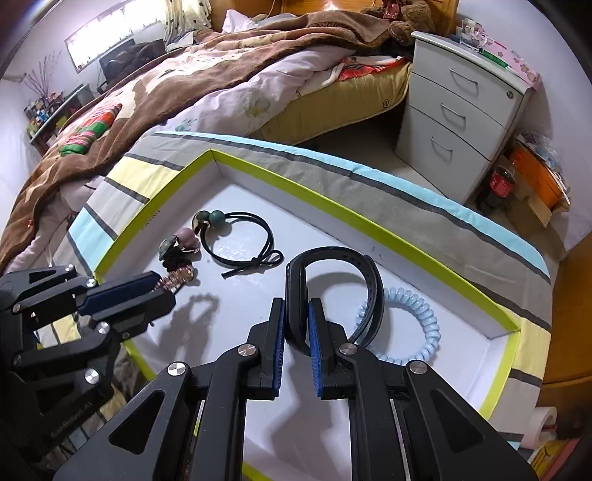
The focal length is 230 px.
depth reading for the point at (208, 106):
397mm
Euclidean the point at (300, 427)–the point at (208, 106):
541mm
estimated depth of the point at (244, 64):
539mm
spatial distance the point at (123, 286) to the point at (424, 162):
984mm
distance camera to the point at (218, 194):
192mm
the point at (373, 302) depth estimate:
114mm
